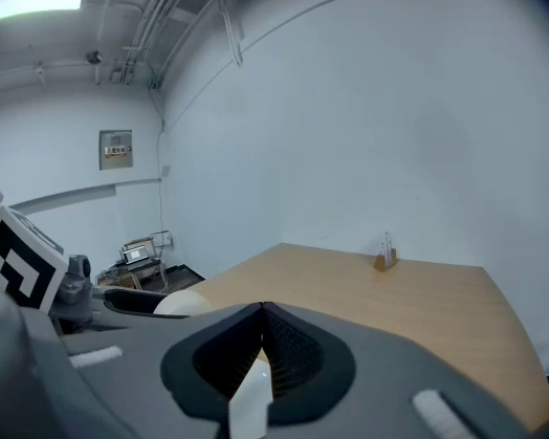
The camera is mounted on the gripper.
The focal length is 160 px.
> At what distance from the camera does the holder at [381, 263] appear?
About 48.2 centimetres.
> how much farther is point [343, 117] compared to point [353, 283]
About 12.8 centimetres.
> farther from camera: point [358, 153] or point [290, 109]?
Point [290, 109].
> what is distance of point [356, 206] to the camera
About 62.0 centimetres.
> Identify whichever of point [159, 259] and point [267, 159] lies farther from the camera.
Point [159, 259].
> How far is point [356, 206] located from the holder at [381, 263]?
About 24.8 centimetres.
